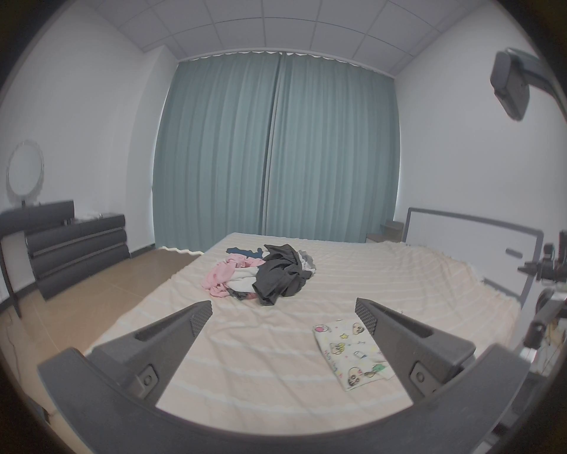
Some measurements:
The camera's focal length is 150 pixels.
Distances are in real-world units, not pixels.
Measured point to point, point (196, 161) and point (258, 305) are 74 in apart.
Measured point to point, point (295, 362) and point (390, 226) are 80 in apart.
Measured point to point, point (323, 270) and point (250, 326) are 22 in apart.
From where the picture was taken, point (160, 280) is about 48 in away.
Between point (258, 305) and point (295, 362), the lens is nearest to point (295, 362).
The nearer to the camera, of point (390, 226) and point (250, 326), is point (250, 326).
